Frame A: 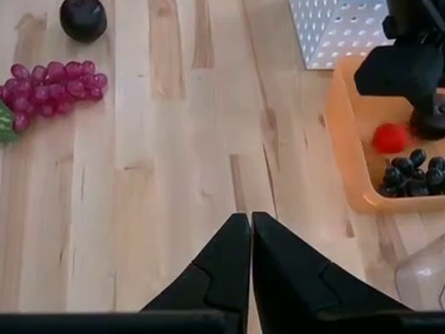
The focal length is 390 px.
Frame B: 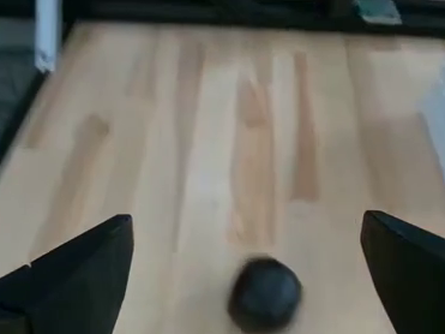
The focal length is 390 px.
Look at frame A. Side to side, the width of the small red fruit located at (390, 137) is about 44 mm.
